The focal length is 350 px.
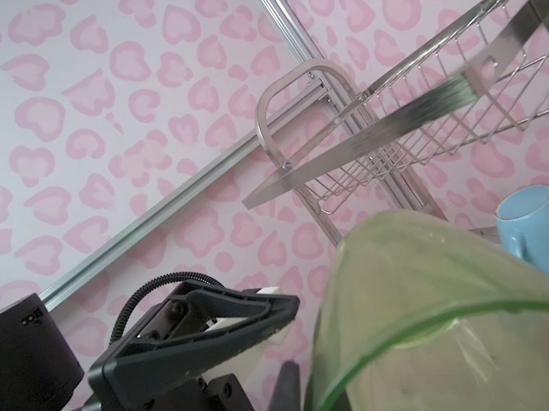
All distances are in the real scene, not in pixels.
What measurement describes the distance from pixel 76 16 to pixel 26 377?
24.46 inches

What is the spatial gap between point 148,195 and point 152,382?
531 mm

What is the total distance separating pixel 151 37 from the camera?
2.161 feet

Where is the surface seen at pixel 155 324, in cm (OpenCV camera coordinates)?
(-5.6, 5.3, 17.7)

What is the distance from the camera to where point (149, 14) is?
2.158 ft

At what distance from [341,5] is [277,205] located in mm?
367

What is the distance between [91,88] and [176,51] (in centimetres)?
16.0

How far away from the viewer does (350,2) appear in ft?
1.840

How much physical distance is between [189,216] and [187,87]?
0.759 feet

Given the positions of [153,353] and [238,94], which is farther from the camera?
[238,94]

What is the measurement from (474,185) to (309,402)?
616mm

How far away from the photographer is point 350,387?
0.127 metres

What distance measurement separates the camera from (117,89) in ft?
2.111

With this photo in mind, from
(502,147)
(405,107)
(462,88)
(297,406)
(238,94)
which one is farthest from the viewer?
(238,94)

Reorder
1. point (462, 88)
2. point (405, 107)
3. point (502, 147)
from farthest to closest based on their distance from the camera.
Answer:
point (502, 147), point (405, 107), point (462, 88)

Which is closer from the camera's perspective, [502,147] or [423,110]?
[423,110]

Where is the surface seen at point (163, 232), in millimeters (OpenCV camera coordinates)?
(-197, 44, 657)

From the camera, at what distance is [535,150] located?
1.469 feet

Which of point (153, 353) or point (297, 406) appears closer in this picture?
point (297, 406)

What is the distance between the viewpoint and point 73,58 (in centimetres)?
62.8

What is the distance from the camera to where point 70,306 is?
61.9 centimetres

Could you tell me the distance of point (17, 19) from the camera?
61.0 cm

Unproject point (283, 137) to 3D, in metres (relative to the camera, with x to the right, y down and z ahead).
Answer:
(0.022, -0.133, 0.711)
